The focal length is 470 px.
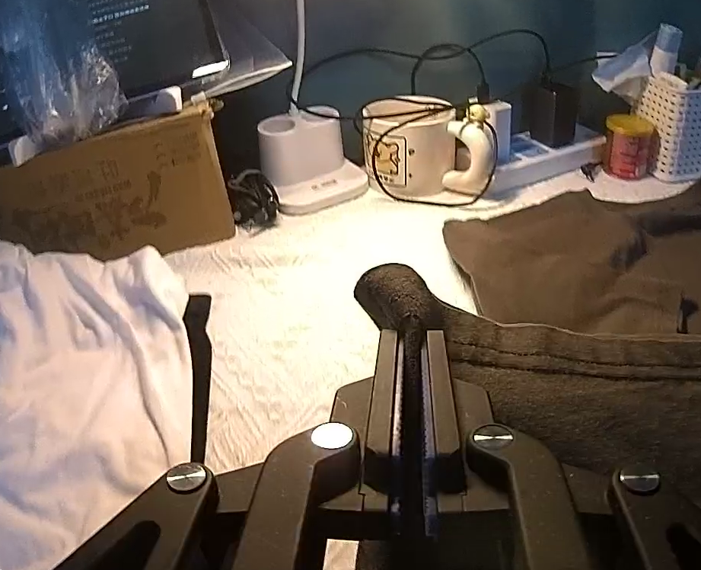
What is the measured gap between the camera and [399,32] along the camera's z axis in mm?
440

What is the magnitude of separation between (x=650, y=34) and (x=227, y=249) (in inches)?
19.92

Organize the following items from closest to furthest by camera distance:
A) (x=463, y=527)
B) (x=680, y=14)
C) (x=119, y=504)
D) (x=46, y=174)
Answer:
(x=463, y=527) → (x=119, y=504) → (x=46, y=174) → (x=680, y=14)

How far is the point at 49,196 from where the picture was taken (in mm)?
328

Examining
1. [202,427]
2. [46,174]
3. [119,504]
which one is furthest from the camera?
[46,174]

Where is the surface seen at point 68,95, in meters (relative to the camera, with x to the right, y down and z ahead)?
(-0.224, -0.135, 0.293)

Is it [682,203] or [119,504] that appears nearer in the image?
[119,504]

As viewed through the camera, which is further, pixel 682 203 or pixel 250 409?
pixel 682 203

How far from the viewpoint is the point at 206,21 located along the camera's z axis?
352 millimetres

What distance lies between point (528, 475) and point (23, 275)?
1.145 feet

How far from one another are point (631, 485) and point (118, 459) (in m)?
0.25

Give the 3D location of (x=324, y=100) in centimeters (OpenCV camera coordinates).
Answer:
(-3.2, -20.1, 48.9)

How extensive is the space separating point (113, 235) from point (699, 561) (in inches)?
16.82

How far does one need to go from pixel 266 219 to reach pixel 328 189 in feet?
0.23

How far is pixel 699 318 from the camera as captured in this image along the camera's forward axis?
10.98 inches

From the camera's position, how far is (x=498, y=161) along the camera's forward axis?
0.46 m

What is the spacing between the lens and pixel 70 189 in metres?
0.33

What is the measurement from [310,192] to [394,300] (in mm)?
357

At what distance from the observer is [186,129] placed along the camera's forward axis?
1.132ft

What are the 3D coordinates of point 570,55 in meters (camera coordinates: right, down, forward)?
(0.243, -0.254, 0.436)

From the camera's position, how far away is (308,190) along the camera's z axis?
18.46 inches

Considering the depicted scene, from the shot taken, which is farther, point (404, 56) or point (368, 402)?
point (404, 56)

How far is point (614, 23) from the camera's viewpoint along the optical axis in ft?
1.34
